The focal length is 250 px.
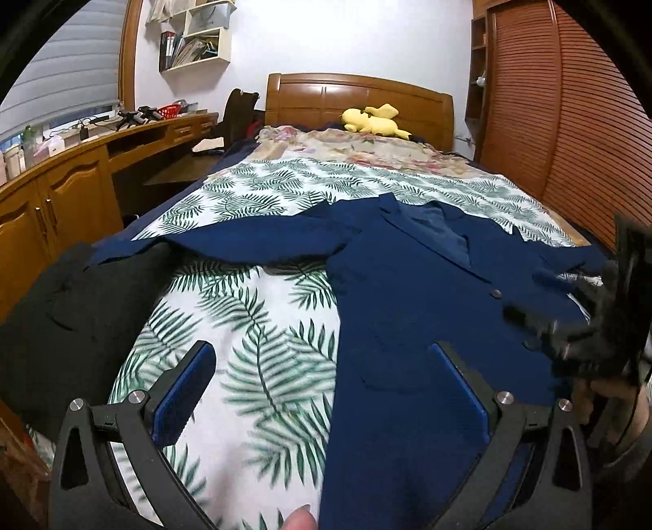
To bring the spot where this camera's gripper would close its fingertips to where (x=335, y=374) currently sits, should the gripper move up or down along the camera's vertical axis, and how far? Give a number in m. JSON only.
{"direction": "down", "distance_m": 0.048}

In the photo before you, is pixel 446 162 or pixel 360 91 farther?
pixel 360 91

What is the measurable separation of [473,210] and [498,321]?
0.48 metres

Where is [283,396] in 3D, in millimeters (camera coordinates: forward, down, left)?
(173, 92, 28)

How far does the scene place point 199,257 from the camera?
334 mm

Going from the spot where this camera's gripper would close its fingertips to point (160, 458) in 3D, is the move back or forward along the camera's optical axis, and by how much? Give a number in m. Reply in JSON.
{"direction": "back", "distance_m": 0.090}

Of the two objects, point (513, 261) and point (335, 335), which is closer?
point (335, 335)

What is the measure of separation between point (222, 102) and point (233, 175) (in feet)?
4.52

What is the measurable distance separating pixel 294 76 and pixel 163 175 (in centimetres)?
116.3

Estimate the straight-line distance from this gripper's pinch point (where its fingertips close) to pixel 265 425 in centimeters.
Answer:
8.2

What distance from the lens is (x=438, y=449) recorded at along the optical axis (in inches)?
5.31

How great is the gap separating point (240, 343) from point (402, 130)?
1.84 m

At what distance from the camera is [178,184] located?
3.177 ft

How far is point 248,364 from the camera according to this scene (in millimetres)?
196

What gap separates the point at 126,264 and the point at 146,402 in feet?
0.81

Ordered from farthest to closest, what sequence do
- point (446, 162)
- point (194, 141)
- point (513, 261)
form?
1. point (194, 141)
2. point (446, 162)
3. point (513, 261)

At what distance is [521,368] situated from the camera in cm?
19.0

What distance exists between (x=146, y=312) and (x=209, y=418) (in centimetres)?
14.5

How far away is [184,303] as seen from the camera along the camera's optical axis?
255 mm

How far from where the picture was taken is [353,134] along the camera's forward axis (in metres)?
1.37

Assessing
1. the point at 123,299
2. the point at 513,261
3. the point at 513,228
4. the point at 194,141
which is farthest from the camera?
the point at 194,141

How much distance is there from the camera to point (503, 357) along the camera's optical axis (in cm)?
20.6

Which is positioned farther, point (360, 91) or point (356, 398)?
point (360, 91)

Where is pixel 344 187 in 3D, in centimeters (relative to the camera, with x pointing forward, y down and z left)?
(62.3, -22.5, -6.2)

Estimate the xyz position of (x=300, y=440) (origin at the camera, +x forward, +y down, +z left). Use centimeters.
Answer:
(14.2, 11.1, 1.3)

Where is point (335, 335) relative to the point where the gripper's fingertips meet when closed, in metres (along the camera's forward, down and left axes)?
(0.106, 0.024, -0.015)

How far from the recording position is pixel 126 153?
0.76m
